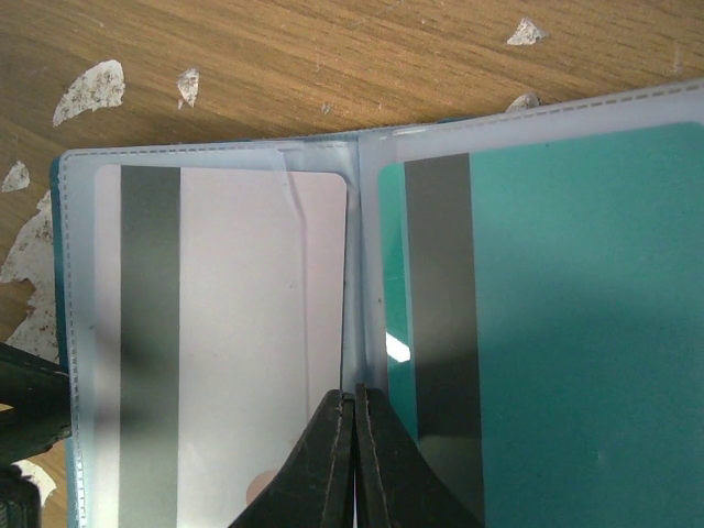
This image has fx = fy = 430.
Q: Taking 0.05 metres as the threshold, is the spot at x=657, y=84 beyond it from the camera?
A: yes
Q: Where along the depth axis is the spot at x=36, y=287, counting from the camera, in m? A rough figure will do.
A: 0.13 metres
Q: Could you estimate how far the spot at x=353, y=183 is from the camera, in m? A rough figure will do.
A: 0.09 metres
